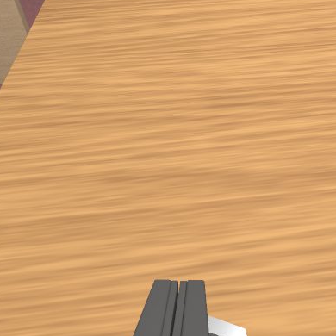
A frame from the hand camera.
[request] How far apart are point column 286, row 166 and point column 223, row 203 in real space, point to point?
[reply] about 5.5 cm
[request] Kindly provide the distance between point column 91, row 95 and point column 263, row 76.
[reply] about 15.4 cm
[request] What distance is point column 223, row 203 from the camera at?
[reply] about 25.6 cm
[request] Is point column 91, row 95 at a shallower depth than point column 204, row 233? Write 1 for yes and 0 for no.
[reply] 0
